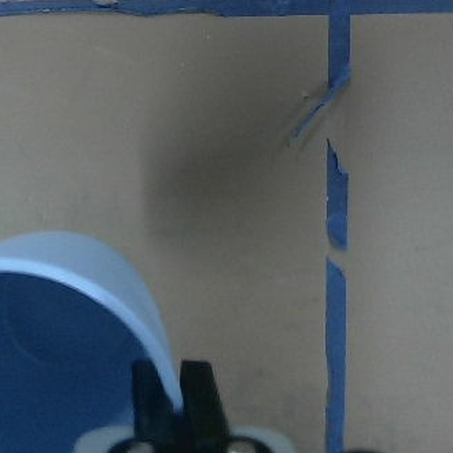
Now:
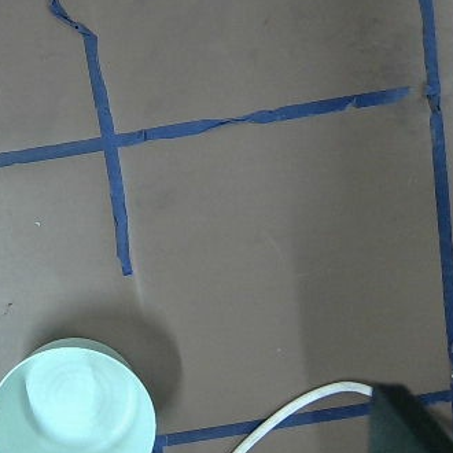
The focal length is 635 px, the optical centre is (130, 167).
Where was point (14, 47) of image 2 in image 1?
out of view
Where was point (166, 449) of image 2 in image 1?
out of view
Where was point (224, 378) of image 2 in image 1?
out of view
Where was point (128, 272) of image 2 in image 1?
out of view
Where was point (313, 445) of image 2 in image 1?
out of view
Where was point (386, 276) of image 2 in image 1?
out of view
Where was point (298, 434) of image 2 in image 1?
out of view
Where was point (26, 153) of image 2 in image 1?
out of view
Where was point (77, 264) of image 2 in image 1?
out of view
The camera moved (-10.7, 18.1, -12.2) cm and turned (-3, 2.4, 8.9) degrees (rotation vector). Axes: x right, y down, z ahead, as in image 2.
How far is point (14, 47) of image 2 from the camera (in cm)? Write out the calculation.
Match in image 1: out of view, so can't triangulate
Estimated depth ~ 44.9 cm
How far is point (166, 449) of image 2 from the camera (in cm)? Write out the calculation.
Match in image 1: out of view, so can't triangulate
Estimated depth ~ 49.5 cm
